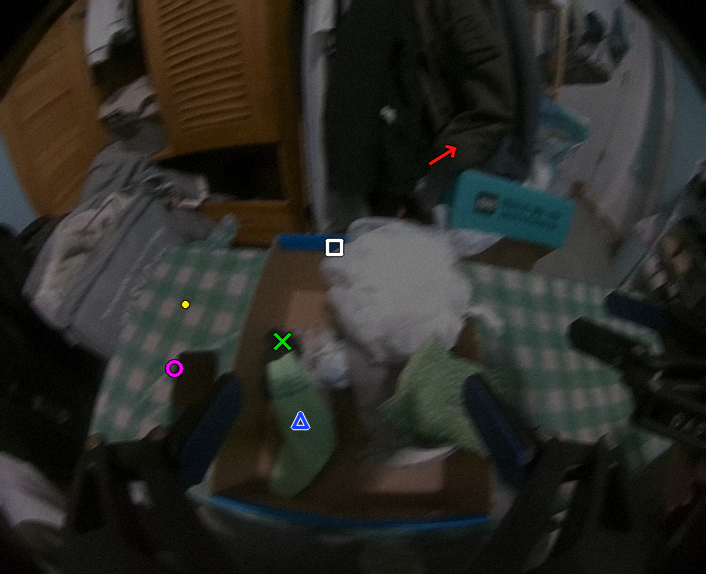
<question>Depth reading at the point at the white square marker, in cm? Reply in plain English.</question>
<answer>About 33.6 centimeters.</answer>
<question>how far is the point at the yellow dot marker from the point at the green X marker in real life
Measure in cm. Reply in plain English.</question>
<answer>Straight line: 23.4 centimeters.</answer>
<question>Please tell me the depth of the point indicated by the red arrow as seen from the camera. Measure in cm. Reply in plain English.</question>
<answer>About 47.3 centimeters from the camera.</answer>
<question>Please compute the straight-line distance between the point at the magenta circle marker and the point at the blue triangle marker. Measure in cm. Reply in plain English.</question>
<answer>Somewhere around 23.0 centimeters.</answer>
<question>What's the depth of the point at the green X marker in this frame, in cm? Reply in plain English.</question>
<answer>It's 29.4 centimeters away.</answer>
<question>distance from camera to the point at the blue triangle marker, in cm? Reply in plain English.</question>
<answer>Close to 25.2 centimeters.</answer>
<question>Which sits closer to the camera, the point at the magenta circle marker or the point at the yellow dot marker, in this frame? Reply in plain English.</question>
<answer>Looks like the point at the magenta circle marker.</answer>
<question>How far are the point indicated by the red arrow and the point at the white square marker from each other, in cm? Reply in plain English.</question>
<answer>They're about 36.8 centimeters apart.</answer>
